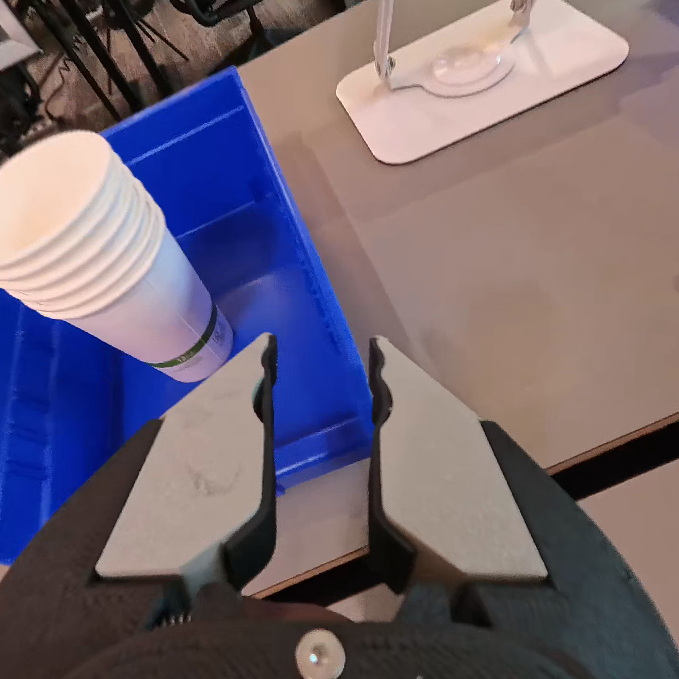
Q: I'd like the distance from the camera to the point at (299, 79). Use a full sentence.
A: From where the picture was taken, the point at (299, 79) is about 491 mm away.
Q: I'd like the distance from the camera to the point at (120, 31). Use a full sentence.
A: From where the picture was taken, the point at (120, 31) is about 2904 mm away.
Q: I'd like the distance from the camera to the point at (484, 545). Use a full sentence.
A: From where the picture was taken, the point at (484, 545) is about 65 mm away.
